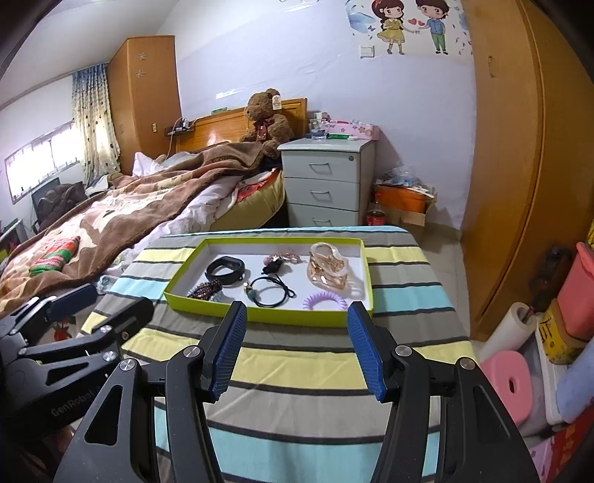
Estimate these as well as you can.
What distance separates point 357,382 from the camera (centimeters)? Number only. 19.5
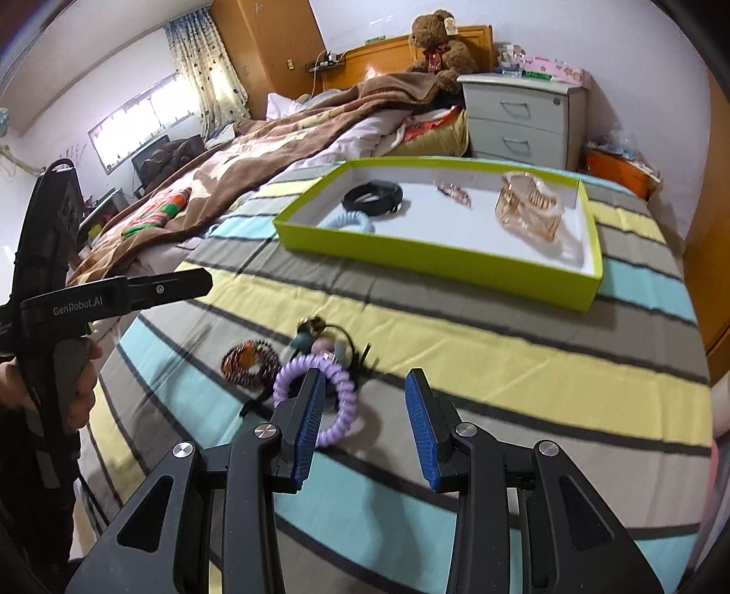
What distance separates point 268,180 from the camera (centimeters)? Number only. 63.5
